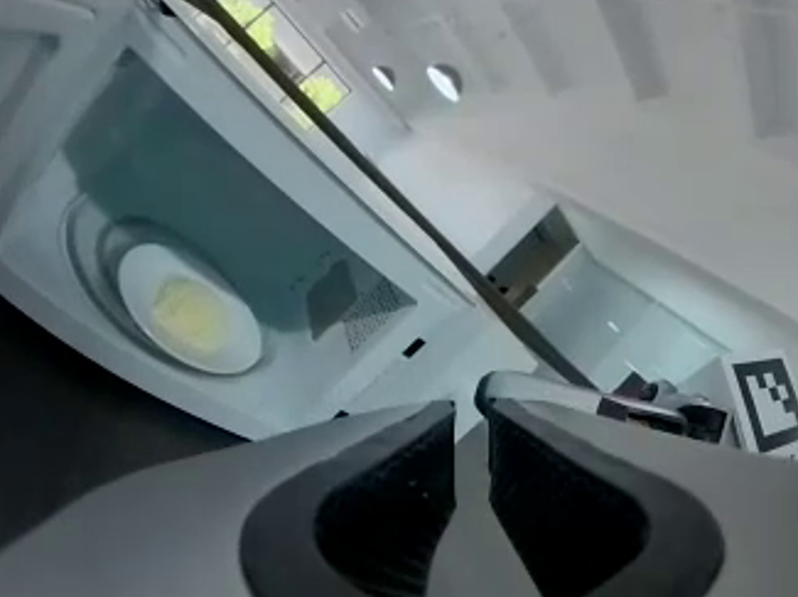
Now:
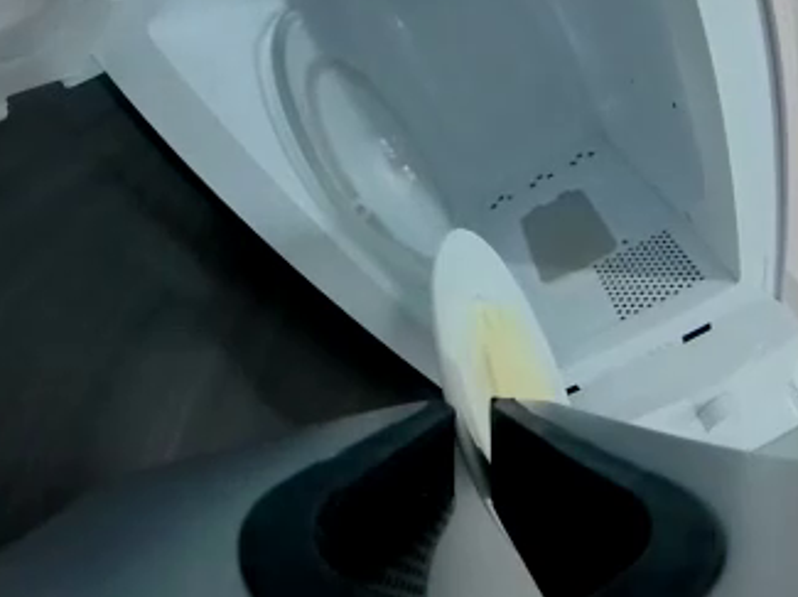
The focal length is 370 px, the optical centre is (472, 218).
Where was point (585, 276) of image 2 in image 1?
[337, 327]
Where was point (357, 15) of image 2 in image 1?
[141, 174]
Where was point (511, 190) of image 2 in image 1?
[304, 272]
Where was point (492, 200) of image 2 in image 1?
[290, 283]
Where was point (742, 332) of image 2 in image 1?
[447, 339]
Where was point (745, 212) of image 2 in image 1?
[374, 258]
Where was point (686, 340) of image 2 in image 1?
[407, 355]
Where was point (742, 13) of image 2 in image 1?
[281, 151]
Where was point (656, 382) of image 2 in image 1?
[399, 392]
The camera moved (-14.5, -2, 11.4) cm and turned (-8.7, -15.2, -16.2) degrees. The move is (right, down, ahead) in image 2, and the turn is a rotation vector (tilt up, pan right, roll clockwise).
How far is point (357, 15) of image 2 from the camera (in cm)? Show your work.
Match in image 1: (141, 174)
Lens distortion: too large to triangulate
Estimated depth ≈ 30.4 cm
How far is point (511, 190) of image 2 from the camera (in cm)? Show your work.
Match in image 1: (304, 272)
Lens distortion: too large to triangulate
Estimated depth ≈ 41.4 cm
